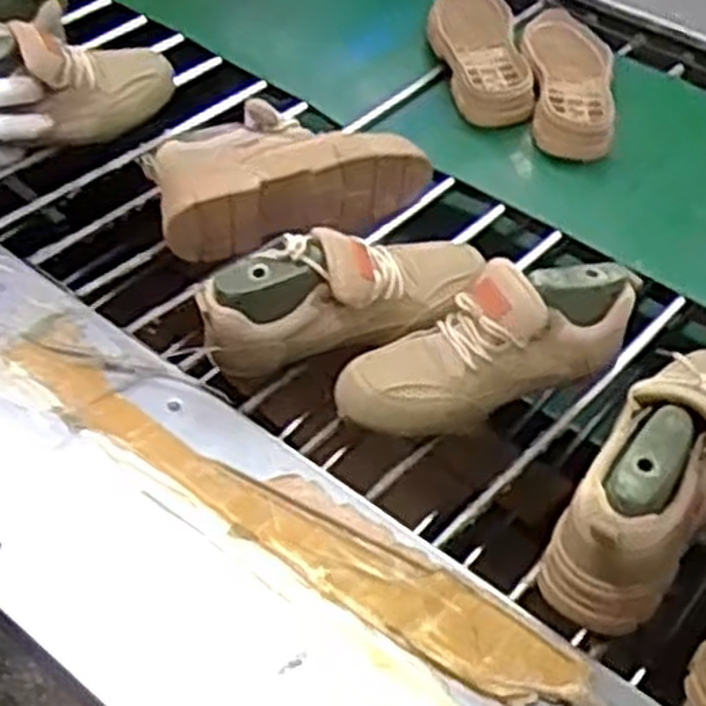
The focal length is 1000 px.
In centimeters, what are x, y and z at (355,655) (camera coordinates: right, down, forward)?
(0.1, 20.7, 67.9)

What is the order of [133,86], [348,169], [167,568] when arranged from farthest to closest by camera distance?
[133,86] → [348,169] → [167,568]

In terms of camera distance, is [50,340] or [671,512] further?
[50,340]

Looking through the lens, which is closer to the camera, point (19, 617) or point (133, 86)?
point (19, 617)

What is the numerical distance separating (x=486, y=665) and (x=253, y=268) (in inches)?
14.92

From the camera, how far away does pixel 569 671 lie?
2.204 ft

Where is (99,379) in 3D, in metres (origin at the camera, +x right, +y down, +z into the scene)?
(-0.218, 0.023, 0.865)

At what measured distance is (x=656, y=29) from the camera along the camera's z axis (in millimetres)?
1389

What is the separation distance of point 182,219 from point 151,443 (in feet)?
0.951

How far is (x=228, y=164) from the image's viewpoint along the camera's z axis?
1.011m

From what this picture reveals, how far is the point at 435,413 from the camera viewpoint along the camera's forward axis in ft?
2.776

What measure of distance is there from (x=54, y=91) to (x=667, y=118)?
2.443 feet

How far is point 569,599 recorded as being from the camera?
0.734 m

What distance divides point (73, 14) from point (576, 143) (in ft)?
2.398

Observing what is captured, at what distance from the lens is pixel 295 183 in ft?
3.364

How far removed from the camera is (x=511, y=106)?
1249 millimetres

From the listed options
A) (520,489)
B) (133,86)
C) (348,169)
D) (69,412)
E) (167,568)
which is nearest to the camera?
(167,568)

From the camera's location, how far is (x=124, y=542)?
2.470 ft

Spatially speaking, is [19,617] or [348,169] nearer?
[19,617]

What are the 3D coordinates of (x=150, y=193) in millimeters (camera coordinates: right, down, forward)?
(-222, -174, 1108)

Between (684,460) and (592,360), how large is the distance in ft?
0.651

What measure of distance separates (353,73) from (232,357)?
0.725 metres

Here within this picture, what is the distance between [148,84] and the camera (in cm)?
122.0
